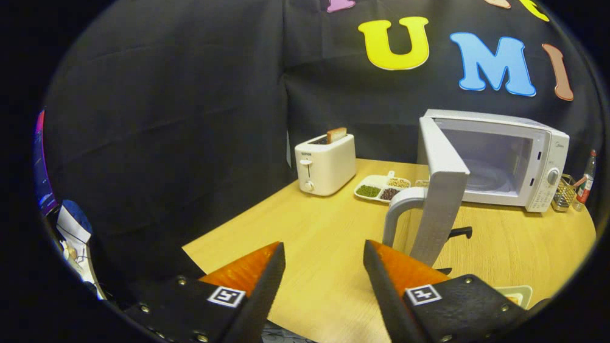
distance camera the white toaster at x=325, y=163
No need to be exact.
53 cm
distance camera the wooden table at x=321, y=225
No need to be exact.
45 cm
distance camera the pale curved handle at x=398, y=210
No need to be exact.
17 cm
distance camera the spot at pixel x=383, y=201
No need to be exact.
50 cm
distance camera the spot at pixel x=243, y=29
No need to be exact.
65 cm
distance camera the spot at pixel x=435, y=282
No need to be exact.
7 cm
